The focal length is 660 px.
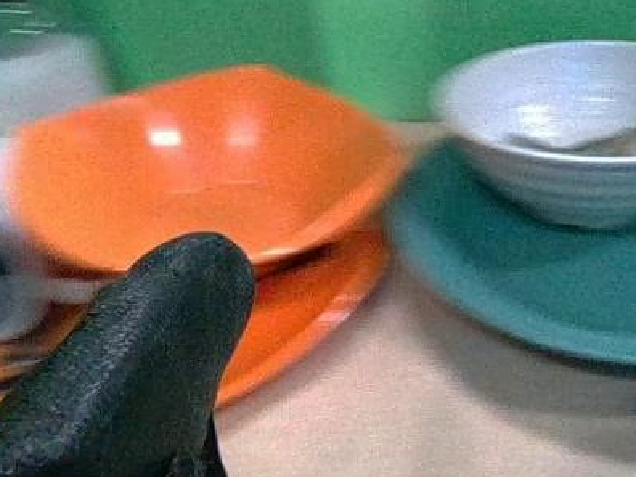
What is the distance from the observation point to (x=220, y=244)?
92mm

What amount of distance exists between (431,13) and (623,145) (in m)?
0.161

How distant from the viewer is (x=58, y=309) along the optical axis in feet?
1.088

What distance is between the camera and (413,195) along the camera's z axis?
1.049ft

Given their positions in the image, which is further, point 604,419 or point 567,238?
point 567,238

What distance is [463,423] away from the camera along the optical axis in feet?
0.783

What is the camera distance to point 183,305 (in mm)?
79

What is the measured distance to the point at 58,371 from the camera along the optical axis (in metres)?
0.067

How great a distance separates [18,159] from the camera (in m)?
0.326

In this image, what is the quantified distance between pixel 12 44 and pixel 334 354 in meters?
0.306

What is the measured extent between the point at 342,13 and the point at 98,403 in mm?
405

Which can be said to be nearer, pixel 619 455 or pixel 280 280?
pixel 619 455

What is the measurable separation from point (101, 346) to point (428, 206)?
0.849 feet

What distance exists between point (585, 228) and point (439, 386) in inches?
4.53

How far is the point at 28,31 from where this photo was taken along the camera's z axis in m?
0.439

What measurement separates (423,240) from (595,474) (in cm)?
12.2

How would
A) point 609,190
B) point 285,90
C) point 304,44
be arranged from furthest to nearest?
point 304,44
point 285,90
point 609,190

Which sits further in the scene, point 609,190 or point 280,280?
point 280,280

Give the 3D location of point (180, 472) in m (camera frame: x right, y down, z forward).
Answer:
(-0.015, 0.027, 0.078)

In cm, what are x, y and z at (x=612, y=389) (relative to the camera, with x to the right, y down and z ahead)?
(10.9, 5.7, 23.4)

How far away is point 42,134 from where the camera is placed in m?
0.345

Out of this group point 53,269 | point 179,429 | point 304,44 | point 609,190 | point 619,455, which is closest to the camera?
point 179,429

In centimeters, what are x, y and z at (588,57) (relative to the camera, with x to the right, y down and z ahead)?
(15.4, -10.4, 35.6)
